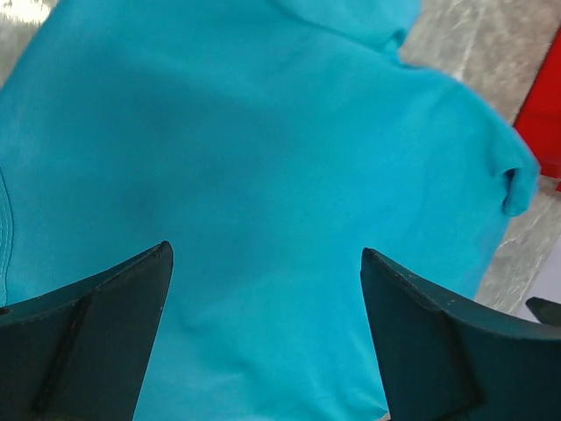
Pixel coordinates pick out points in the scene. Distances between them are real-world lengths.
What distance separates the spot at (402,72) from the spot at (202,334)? 0.251 meters
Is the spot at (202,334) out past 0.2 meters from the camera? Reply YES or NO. YES
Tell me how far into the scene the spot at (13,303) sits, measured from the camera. 0.178 meters
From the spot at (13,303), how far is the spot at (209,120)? 0.144 meters
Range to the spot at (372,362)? 0.413 meters
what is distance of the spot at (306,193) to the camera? 0.263 meters
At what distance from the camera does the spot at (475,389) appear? 0.063 meters
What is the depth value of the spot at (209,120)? 0.202 meters
